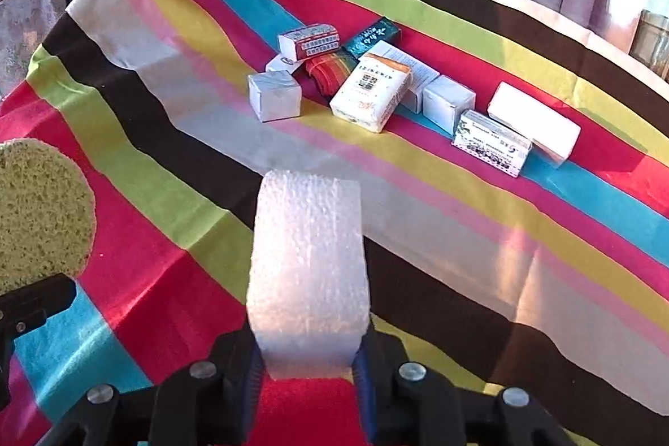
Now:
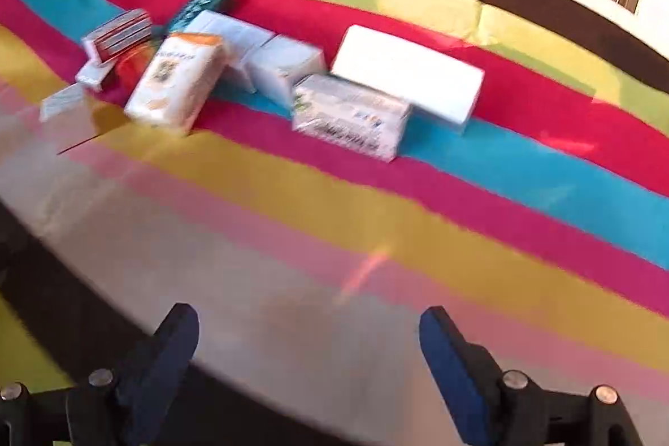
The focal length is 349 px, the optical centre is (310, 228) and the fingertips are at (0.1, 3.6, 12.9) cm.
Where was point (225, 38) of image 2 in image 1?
[410, 69]
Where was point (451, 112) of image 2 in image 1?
[558, 152]
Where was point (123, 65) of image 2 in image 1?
[317, 67]
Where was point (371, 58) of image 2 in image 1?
[512, 106]
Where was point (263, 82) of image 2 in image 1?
[430, 107]
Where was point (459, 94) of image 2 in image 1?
[563, 140]
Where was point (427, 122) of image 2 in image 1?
[537, 156]
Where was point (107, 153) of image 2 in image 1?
[313, 131]
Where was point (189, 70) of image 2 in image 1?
[389, 87]
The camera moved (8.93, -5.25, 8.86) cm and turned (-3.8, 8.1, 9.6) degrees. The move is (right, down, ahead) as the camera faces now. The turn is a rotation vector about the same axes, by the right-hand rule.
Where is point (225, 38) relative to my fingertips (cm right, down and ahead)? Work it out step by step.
Match in image 1: (410, 69)
Lens distortion: too large to triangulate
Depth ~ 24.2 cm
Right of the camera ~ -6.7 cm
Down from the camera ~ -15.1 cm
From the fingertips = (right, down, depth) - fingertips = (-6.7, -15.1, 24.2) - (0.1, 3.6, 12.9) = (-6.8, -18.7, 11.3) cm
Would closing now pinch that exact spot? no
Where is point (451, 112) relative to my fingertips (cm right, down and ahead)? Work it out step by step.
Match in image 1: (558, 152)
Lens distortion: too large to triangulate
Depth ~ 19.9 cm
Right of the camera ~ 8.9 cm
Down from the camera ~ -7.3 cm
From the fingertips = (right, down, depth) - fingertips = (8.9, -7.3, 19.9) - (0.1, 3.6, 12.9) = (8.8, -10.9, 7.0) cm
Would closing now pinch that exact spot? no
